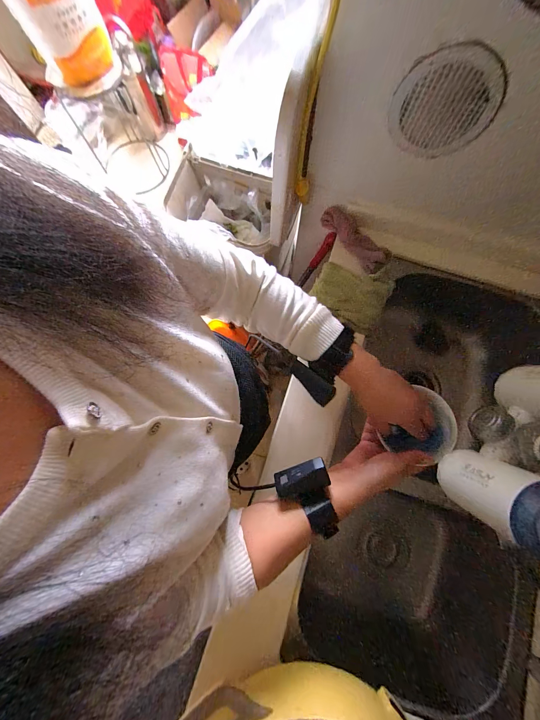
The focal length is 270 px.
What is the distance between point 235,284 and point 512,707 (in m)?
0.716

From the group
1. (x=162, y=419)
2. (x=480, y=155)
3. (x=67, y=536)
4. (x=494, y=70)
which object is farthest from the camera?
(x=480, y=155)

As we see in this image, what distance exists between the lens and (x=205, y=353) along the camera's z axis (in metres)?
0.266

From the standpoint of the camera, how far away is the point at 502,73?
0.302 m

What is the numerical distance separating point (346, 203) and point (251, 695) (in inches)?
30.41

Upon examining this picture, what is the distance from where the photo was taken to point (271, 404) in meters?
0.522

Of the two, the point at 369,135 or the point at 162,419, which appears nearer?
the point at 162,419

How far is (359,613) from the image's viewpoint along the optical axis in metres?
0.521

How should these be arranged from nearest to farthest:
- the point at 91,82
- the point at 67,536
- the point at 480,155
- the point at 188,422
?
the point at 67,536 → the point at 188,422 → the point at 480,155 → the point at 91,82

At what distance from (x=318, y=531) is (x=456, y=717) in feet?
1.301

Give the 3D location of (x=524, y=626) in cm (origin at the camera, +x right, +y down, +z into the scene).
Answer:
(41.4, 43.2, 43.9)

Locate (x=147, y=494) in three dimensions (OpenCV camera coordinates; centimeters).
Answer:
(-8.8, 9.6, 19.4)

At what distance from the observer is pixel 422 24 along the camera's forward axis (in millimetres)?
409

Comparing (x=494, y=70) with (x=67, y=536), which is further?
(x=494, y=70)

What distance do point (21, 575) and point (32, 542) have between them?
13 mm

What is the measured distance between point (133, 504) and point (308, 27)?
0.819 metres

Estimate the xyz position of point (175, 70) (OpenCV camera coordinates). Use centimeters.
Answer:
(-46.0, -140.9, 131.8)

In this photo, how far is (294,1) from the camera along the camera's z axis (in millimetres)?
471

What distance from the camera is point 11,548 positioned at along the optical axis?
12.4 centimetres

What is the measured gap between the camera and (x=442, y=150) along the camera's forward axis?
390 millimetres

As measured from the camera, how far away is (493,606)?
1.545ft

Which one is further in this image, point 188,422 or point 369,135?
point 369,135

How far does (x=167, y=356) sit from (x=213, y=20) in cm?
211.6
